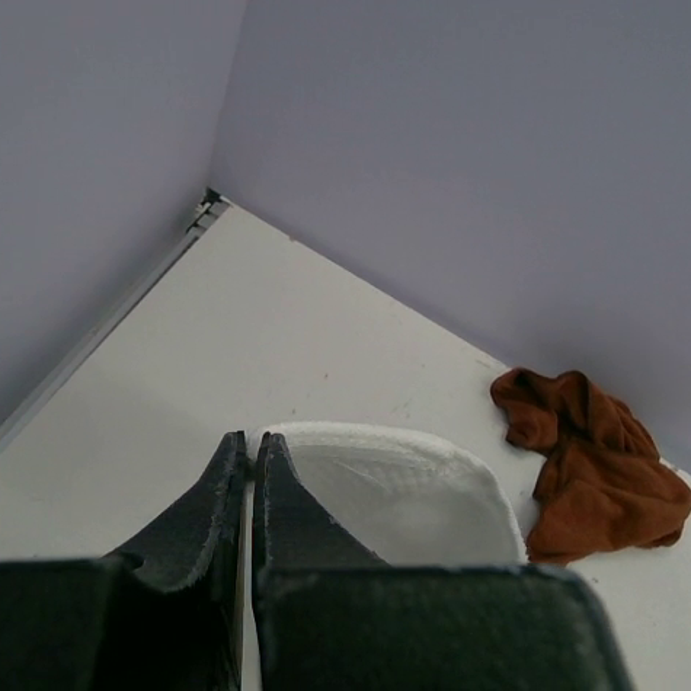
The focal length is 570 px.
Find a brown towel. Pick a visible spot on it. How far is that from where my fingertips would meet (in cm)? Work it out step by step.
Where the fingertips would meet: at (258, 440), depth ≈ 14.8 cm
Brown towel: at (605, 493), depth ≈ 60.2 cm
Forward = object depth - fingertip depth = 60.2 - 14.8 = 45.4 cm
Right of the fingertips ≈ 34.6 cm
Down from the fingertips ≈ 13.3 cm
Distance = √(forward² + right² + down²) = √(45.4² + 34.6² + 13.3²) = 58.6 cm
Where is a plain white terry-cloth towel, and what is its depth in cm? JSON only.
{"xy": [421, 501], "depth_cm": 19.6}
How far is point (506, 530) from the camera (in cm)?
20.2
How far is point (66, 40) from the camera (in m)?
0.344
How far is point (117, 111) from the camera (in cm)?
44.5
